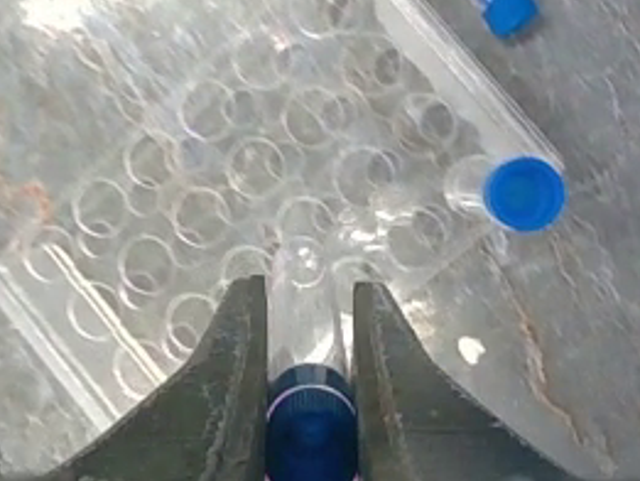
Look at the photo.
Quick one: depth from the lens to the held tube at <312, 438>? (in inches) Roughly 4.7 inches.
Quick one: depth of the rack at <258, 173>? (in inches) Roughly 10.4 inches.
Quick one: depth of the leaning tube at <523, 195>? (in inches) Roughly 6.4 inches.
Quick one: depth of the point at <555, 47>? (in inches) Roughly 9.6 inches.
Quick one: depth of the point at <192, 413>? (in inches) Roughly 3.7 inches.
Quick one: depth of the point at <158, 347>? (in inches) Roughly 11.0 inches.
